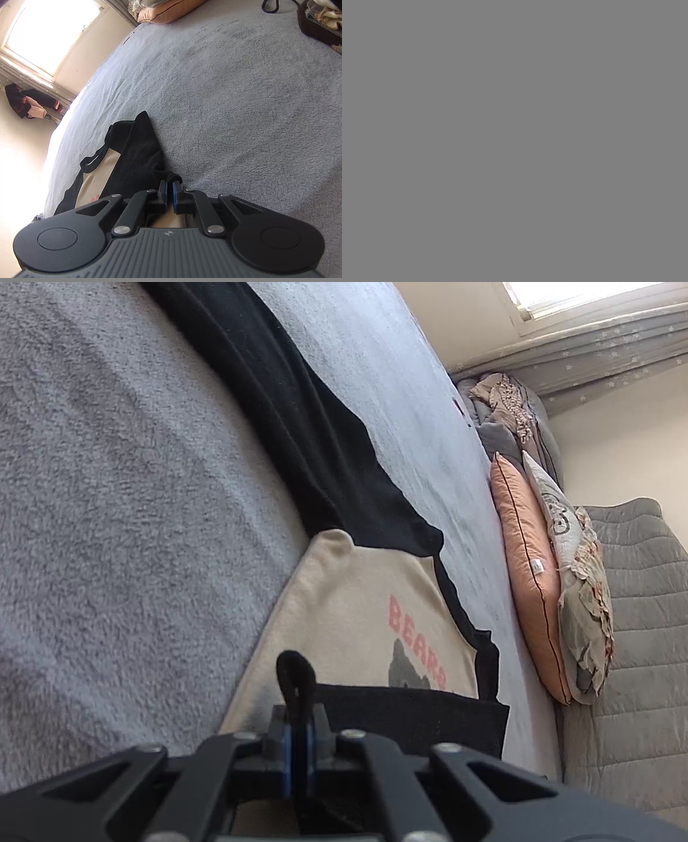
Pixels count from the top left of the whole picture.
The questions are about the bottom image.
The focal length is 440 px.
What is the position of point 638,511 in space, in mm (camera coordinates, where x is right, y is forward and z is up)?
(1197, 1494, 236)

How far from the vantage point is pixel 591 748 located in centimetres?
90.8

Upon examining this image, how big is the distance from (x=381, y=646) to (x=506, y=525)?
908 millimetres

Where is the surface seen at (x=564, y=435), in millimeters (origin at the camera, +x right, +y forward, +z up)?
(1293, 2277, 759)

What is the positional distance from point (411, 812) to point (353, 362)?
474 millimetres

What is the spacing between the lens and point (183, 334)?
0.681ft

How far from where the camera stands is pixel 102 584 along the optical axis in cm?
12.9

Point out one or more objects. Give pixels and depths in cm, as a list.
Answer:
- black-and-cream shirt (358, 606): 27.1 cm

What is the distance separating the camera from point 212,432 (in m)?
0.203

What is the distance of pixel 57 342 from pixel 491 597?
0.678 meters

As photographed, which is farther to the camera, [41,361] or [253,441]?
[253,441]

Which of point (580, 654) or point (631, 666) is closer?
point (580, 654)

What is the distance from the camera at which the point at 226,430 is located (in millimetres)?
215

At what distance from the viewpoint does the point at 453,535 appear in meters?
0.576

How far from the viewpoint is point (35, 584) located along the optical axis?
0.352 feet

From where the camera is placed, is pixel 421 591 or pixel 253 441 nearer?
pixel 253 441

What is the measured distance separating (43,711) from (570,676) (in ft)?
3.529

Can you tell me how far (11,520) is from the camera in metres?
0.105
